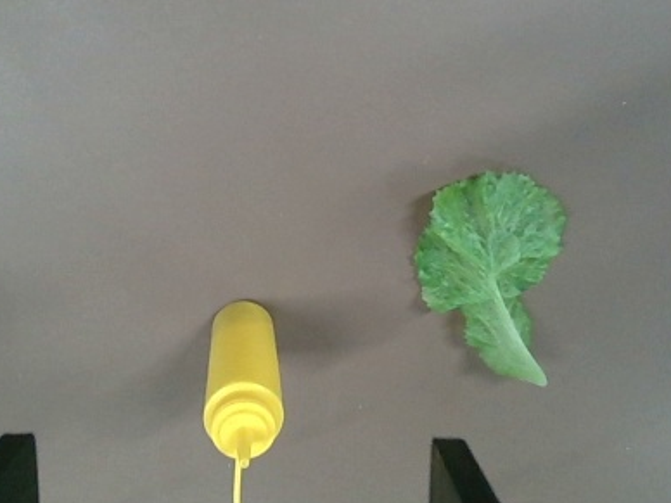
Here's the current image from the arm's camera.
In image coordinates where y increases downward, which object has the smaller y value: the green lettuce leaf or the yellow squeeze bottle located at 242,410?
the green lettuce leaf
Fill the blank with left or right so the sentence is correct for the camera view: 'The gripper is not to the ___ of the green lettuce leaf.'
right
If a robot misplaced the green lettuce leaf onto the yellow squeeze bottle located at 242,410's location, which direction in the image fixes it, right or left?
right
